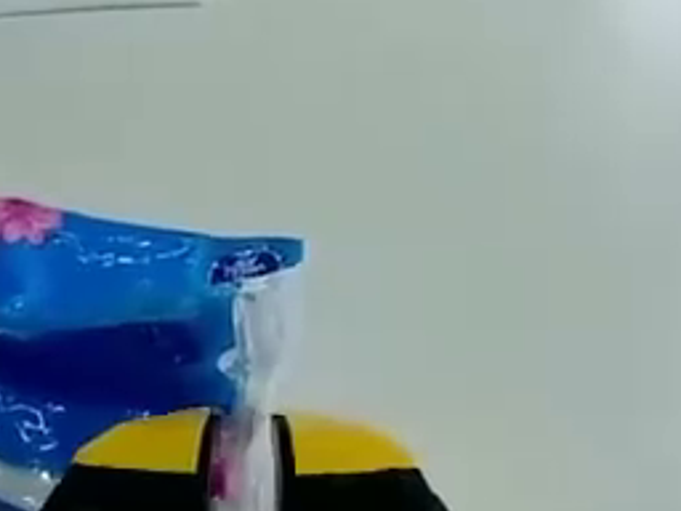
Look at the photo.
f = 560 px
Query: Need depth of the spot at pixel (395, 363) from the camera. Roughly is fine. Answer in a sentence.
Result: The camera is 168 millimeters from the spot at pixel (395, 363).
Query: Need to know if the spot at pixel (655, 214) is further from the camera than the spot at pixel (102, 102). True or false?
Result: False
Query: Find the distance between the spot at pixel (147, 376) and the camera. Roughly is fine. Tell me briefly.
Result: 142 millimeters or so.
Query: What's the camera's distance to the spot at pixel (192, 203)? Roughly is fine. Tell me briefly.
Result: 211 millimeters from the camera.
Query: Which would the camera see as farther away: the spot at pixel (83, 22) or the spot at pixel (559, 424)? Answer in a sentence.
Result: The spot at pixel (83, 22) is further away.
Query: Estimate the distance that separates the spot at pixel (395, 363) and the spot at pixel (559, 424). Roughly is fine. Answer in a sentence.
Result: It comes to 55 millimeters.
